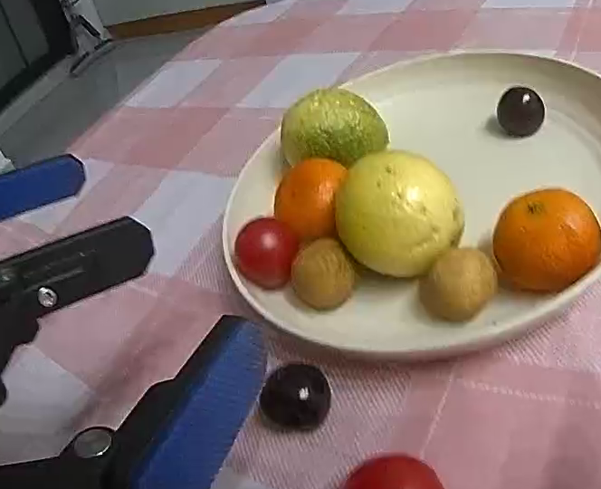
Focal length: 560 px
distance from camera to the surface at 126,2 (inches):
105.4
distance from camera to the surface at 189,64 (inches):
20.6
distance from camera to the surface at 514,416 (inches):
7.5
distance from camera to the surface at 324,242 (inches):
9.2
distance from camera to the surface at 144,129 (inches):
17.7
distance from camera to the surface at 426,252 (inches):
8.6
